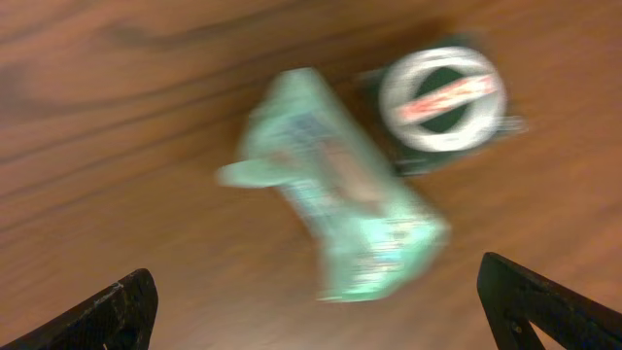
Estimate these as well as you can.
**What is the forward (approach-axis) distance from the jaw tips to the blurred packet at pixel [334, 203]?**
6.8 cm.

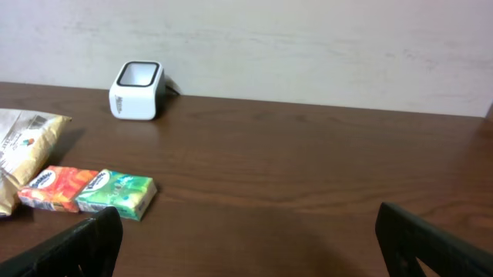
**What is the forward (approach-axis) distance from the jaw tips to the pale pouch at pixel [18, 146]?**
22.2 cm.

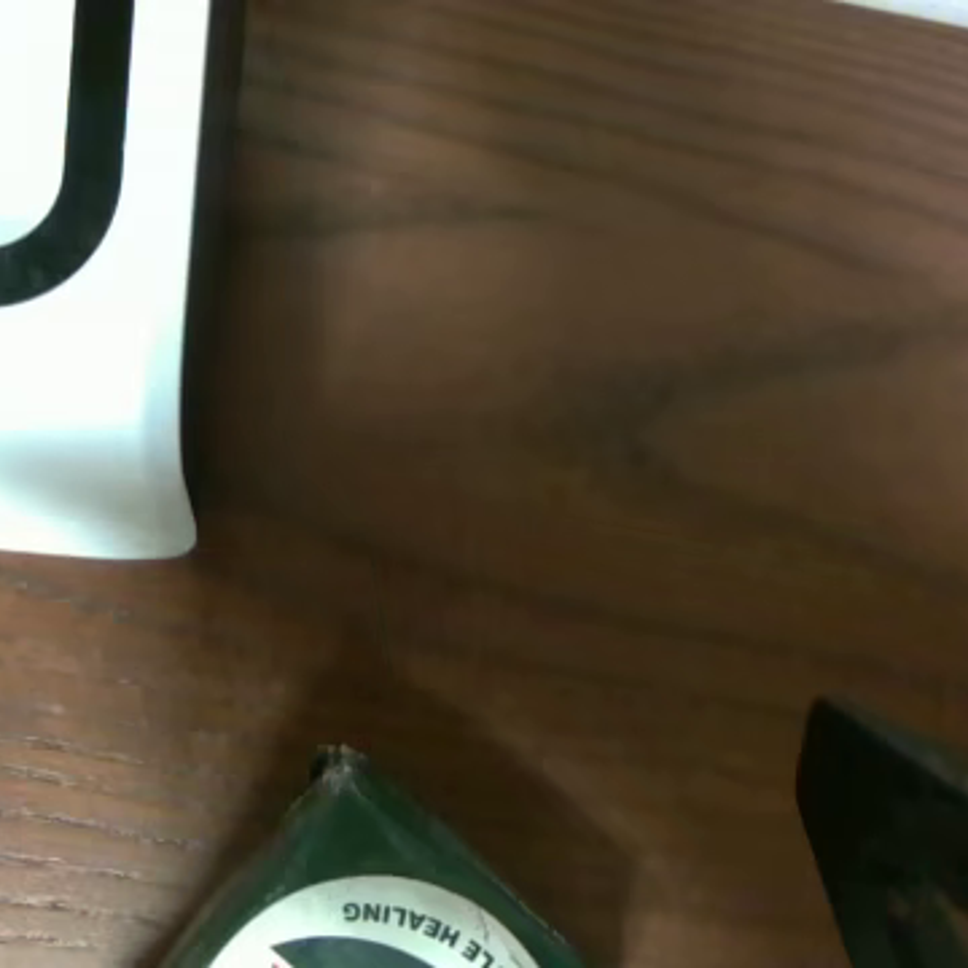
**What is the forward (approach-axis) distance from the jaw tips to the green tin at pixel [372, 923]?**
1.4 cm.

